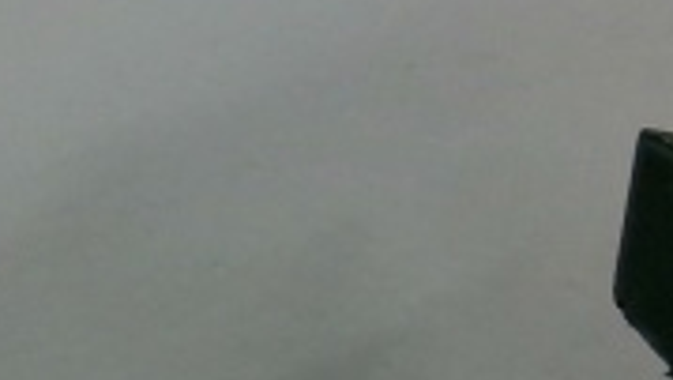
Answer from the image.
Operator: Is the surface at column 140, row 246 less than 27 cm away from where the picture was taken? Answer in JSON.
Robot: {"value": true}
Operator: Is the surface at column 524, row 193 less than 7 cm away from where the picture was taken? Answer in JSON.
Robot: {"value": false}
Operator: Is the surface at column 385, row 325 less than 6 cm away from where the picture was taken? Answer in JSON.
Robot: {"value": false}
